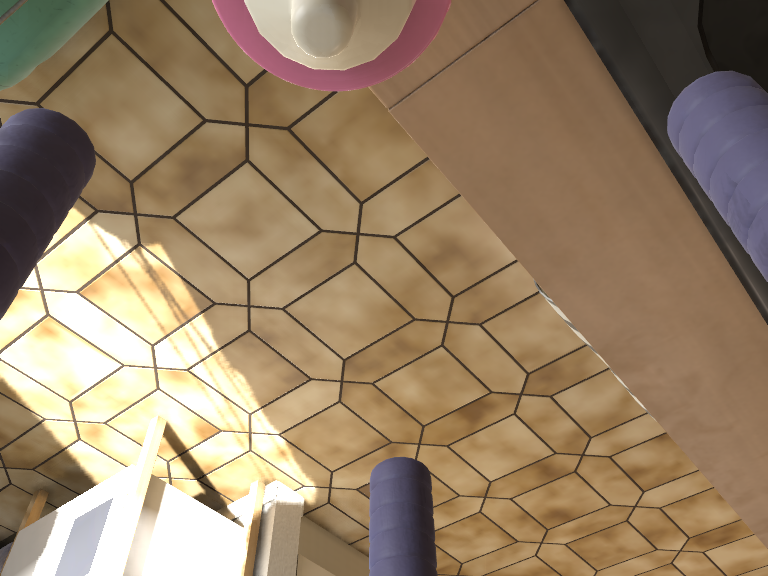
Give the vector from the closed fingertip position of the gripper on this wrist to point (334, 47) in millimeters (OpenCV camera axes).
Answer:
(-10, -45, 14)

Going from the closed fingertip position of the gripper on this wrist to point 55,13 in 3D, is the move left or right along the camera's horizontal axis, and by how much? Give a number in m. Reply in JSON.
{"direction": "left", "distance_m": 0.456}

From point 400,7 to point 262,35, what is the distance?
0.107ft

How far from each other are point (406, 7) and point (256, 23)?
3.4 centimetres

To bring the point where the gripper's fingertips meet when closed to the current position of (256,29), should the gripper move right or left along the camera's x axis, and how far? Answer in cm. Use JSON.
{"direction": "left", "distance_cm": 3.2}

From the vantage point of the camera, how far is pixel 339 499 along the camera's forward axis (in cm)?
211.2

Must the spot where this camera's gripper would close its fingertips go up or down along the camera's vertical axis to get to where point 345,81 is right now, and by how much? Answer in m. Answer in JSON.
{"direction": "up", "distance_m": 0.050}

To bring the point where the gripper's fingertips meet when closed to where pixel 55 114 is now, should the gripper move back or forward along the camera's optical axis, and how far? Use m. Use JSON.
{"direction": "back", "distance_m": 0.023}

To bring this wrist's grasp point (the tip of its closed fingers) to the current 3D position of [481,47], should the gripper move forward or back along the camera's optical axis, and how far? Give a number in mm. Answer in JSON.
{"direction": "forward", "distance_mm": 191}

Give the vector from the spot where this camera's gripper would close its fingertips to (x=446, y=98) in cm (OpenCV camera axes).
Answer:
(2.8, -8.5, 20.7)

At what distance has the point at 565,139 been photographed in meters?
0.351

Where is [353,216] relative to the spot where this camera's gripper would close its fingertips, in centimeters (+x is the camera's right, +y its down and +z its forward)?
(-6.2, -14.2, 133.9)

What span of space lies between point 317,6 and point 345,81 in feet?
0.152

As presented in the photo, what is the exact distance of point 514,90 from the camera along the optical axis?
1.097 feet

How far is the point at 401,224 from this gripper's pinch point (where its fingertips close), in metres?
1.358

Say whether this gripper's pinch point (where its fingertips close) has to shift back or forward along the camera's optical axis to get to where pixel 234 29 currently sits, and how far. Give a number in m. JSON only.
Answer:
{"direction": "forward", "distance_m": 0.047}

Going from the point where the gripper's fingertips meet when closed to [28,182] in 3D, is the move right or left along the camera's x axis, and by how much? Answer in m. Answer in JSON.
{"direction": "left", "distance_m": 0.047}

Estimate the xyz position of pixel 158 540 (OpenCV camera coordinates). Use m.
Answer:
(-0.531, 0.594, 1.712)

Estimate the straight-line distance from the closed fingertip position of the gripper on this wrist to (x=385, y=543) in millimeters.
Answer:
57

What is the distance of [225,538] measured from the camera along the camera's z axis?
1.882 metres
